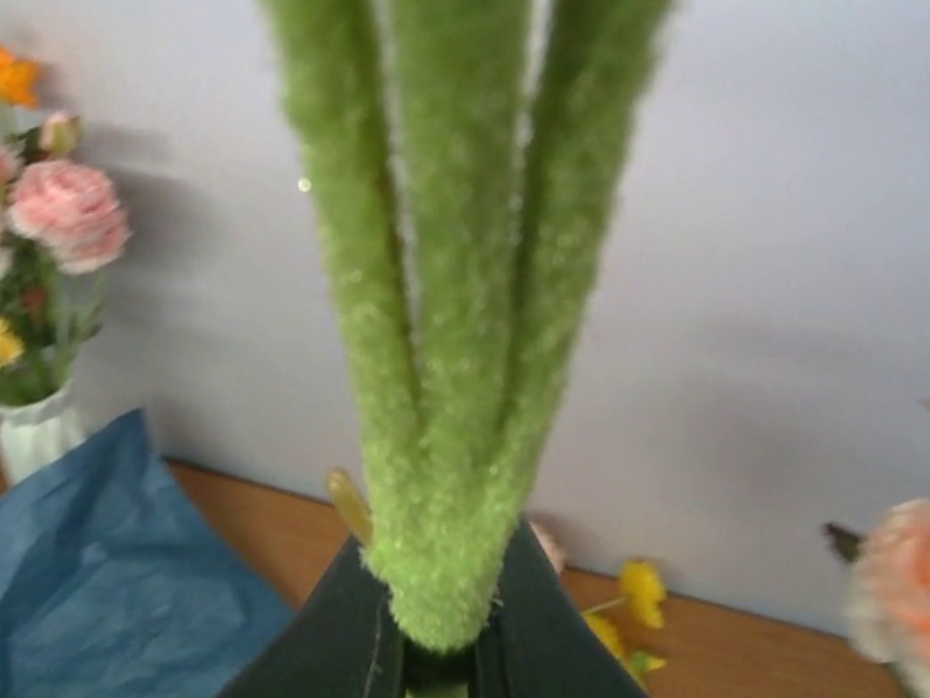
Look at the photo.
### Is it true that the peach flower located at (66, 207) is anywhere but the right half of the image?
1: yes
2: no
1: yes

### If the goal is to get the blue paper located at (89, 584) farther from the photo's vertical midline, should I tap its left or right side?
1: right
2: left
1: right

